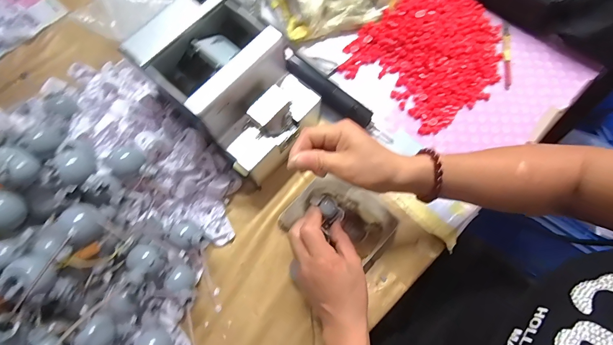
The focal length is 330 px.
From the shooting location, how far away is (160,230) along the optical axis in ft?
1.285

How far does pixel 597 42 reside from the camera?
19.29 inches

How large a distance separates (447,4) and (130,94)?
49.3 centimetres

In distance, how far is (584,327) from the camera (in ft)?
0.661

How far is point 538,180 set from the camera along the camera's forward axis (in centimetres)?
32.3

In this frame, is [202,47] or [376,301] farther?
[376,301]

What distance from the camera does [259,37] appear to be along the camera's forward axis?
0.358 meters

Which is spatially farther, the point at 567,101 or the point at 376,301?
the point at 567,101

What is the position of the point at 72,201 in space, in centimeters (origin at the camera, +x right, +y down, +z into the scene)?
(-23.1, 2.8, 33.0)

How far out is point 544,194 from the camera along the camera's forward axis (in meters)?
0.326

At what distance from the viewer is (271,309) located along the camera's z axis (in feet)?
1.346

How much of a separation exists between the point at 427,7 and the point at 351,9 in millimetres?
122

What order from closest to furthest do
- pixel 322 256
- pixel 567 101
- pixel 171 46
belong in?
pixel 322 256 → pixel 171 46 → pixel 567 101

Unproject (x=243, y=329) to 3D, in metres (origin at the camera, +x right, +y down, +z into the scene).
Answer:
(-0.075, 0.189, 0.401)

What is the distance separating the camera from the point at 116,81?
0.482 m

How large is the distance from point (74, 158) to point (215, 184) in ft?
0.485

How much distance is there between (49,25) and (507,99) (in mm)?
753

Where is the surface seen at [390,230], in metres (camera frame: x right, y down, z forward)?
(0.104, 0.072, 0.413)

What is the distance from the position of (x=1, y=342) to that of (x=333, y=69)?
1.565 ft

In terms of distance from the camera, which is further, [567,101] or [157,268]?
[567,101]

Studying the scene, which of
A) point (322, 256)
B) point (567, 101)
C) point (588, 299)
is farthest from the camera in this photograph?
point (567, 101)

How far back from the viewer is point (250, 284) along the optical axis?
1.371 feet

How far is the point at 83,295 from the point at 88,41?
0.432 metres
